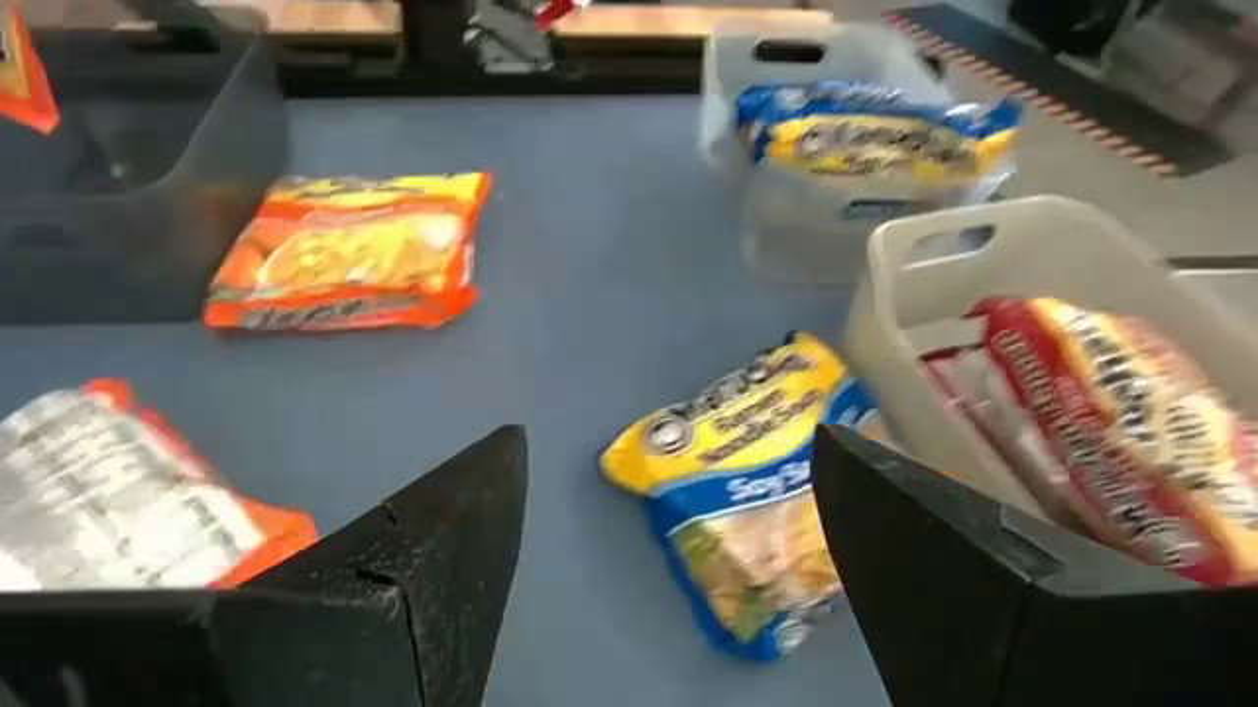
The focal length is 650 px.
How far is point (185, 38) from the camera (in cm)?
41.6
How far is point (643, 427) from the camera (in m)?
0.278
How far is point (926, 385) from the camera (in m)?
0.268
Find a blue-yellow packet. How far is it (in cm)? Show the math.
Position in the image: (757, 499)
Opposite edges: (706, 388), (836, 594)
Size in the image = sqrt((836 - 706)**2 + (594 - 388)**2) = 244 px
Actual size ~ 9.8 cm
Distance from the camera = focal length * actual size / size in the image = 650 * 9.8 / 244 = 26.1 cm
